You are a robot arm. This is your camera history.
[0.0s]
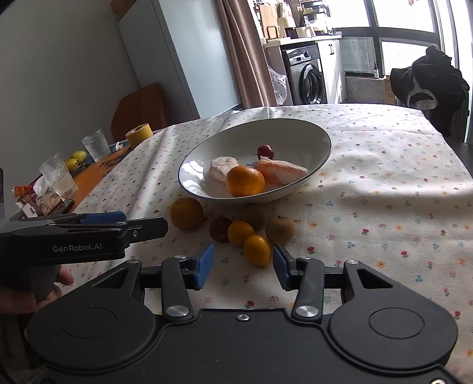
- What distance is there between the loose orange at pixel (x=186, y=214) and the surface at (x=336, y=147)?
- 23.4 cm
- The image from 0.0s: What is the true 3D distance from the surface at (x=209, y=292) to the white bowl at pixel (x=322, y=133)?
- 23.7 cm
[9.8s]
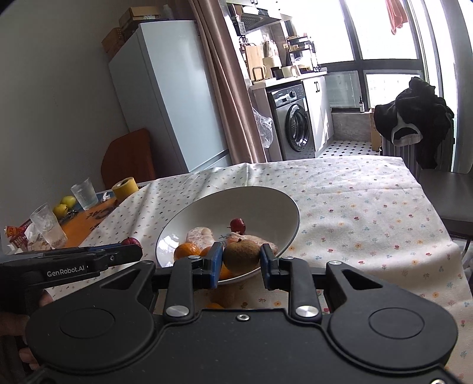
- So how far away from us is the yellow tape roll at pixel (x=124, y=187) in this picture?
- 58.5 cm
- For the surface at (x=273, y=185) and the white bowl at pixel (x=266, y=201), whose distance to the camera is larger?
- The surface at (x=273, y=185)
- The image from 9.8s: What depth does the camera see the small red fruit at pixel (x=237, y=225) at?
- 31.2 cm
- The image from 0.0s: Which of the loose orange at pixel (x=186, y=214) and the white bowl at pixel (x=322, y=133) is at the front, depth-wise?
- The loose orange
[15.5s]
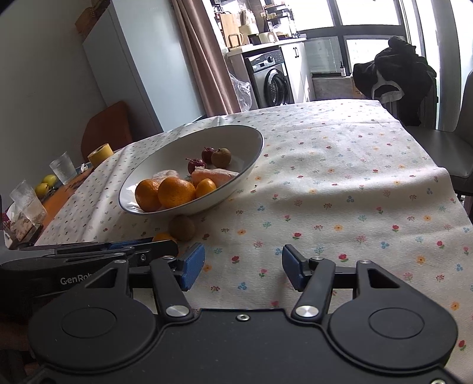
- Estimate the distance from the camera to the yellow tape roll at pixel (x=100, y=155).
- 54.1 cm
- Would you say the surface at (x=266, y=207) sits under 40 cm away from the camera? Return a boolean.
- True
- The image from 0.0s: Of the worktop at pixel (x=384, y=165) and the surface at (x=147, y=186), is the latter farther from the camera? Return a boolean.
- True
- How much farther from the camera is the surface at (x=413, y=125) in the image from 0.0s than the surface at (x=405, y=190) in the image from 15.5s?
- 13.0 cm
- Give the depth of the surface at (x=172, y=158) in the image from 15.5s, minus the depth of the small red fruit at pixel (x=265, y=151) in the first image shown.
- 4.8 cm
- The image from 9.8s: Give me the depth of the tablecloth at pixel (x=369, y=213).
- 28.4 cm
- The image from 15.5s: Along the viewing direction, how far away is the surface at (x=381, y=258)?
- 13.7 cm
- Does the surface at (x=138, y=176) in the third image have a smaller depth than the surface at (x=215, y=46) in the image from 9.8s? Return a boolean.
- True
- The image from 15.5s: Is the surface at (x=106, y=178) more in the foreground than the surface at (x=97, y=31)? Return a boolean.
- True
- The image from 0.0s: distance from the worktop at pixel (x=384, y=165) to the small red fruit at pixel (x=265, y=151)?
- 16.4 cm
